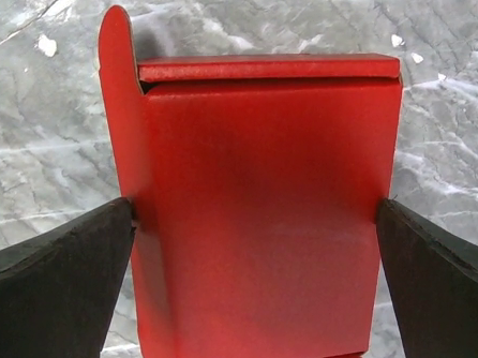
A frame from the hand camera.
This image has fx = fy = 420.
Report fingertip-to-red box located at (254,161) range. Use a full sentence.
The separation between the fingertips and the red box located at (254,161) measures 2.1 centimetres.
